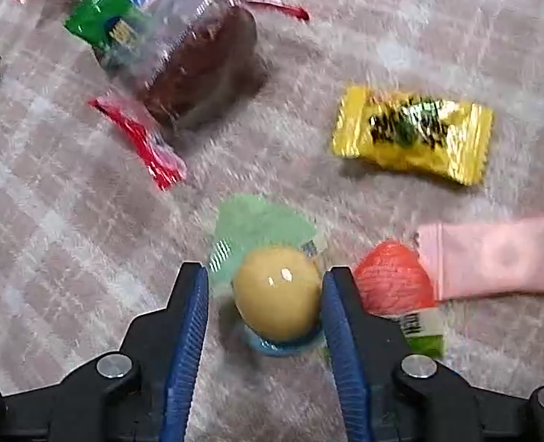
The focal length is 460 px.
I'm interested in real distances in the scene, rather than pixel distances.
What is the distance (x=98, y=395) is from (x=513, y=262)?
0.109 m

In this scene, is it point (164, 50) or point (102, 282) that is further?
point (102, 282)

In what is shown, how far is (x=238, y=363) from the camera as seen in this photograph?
5.59 inches

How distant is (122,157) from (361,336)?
0.402ft

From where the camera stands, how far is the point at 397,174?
0.451ft

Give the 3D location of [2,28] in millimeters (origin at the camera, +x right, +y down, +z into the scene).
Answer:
(-165, -112, 227)

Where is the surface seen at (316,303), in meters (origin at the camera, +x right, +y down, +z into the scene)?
(0.012, 0.023, 0.125)

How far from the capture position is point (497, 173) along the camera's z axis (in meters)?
0.127

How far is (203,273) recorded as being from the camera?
0.117m

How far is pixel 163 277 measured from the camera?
158 mm

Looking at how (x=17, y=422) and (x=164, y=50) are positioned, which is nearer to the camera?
(x=17, y=422)

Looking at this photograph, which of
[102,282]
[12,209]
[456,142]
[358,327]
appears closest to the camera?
[358,327]

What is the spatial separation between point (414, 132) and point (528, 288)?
5.7 centimetres

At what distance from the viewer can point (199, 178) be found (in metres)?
0.161

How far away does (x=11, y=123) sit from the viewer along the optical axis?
0.202 m

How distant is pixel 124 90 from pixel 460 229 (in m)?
0.118

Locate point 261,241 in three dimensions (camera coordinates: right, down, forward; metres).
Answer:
(-0.003, 0.007, 0.146)

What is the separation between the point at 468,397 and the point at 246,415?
0.083 meters

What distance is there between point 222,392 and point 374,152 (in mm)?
89

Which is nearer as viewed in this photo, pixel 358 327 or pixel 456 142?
pixel 358 327

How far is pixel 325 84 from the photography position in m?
0.151

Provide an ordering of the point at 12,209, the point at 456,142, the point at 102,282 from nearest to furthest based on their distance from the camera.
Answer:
the point at 456,142 < the point at 102,282 < the point at 12,209

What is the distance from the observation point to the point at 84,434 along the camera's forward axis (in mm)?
62
